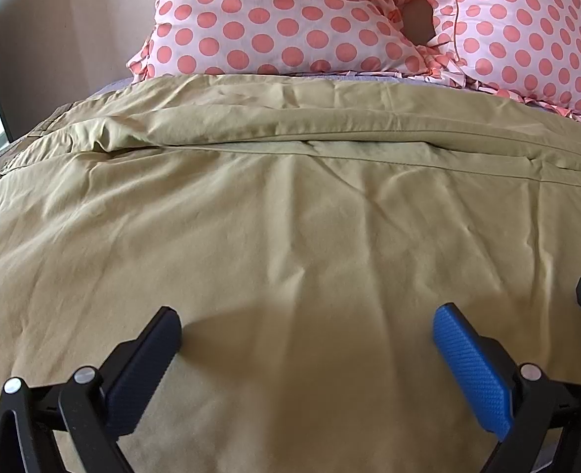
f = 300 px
Tell me the distance from the viewpoint to the spot at pixel [419, 214].
Answer:
16.0cm
The spot at pixel [195, 351] nearer to the lens than the spot at pixel [379, 465]? Yes or no?
Answer:
no
I'm trying to figure out if the spot at pixel [193, 210] or the spot at pixel [468, 57] is closer to the camera. Which?
Answer:
the spot at pixel [193, 210]
Depth to the spot at pixel [144, 77], please.
Answer:
38.7cm
